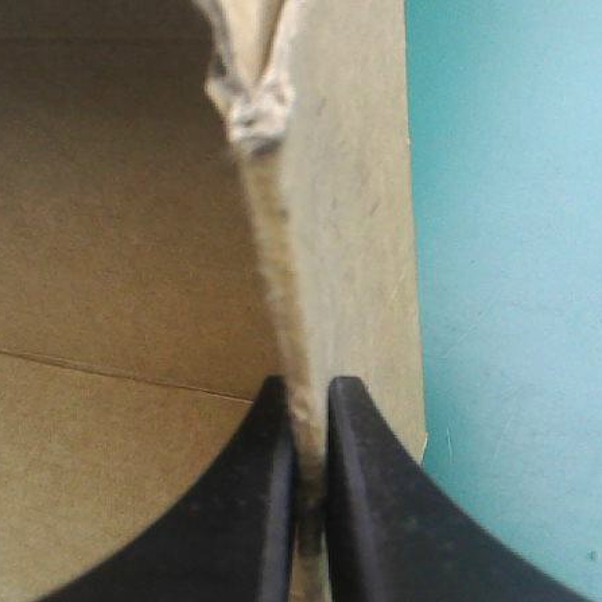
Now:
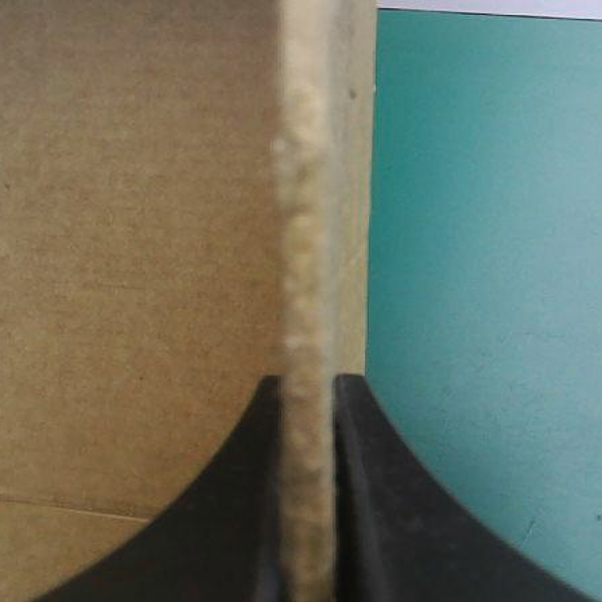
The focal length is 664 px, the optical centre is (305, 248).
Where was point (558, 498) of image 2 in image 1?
[538, 524]
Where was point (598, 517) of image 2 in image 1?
[590, 553]
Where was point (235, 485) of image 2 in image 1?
on the gripper
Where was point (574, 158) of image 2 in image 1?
[583, 72]
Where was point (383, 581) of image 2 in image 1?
on the gripper
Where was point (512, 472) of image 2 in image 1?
[479, 485]
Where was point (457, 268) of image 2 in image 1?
[423, 213]
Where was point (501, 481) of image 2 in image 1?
[464, 497]
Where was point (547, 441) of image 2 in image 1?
[527, 445]
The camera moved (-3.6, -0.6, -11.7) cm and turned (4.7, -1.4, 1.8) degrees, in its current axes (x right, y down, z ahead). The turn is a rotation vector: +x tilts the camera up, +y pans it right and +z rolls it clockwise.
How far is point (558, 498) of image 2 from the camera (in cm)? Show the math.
Same point in image 1: (538, 524)
Lens distortion: small
Without the rotation = (538, 524) rotated by (-4.7, 1.4, -1.8) degrees = (576, 585)
Disparity in y = 585 - 498 = 87 px
Pixels from centre = 585 - 248 = 337 px
Depth = (focal length × move down - pixels from centre × move ahead) / disparity = (664 × (-0.6) - 337 × (-11.7)) / 87 = (-398.4 - (-3942.9)) / 87 = 3544.5 / 87 = 40.7 cm
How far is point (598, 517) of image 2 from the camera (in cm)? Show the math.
Same point in image 1: (590, 553)
Lens distortion: small
Without the rotation = (590, 553) rotated by (-4.7, 1.4, -1.8) degrees = (633, 616)
Disparity in y = 616 - 517 = 99 px
Pixels from centre = 616 - 248 = 368 px
Depth = (focal length × move down - pixels from centre × move ahead) / disparity = (664 × (-0.6) - 368 × (-11.7)) / 99 = (-398.4 - (-4305.6)) / 99 = 3907.2 / 99 = 39.5 cm
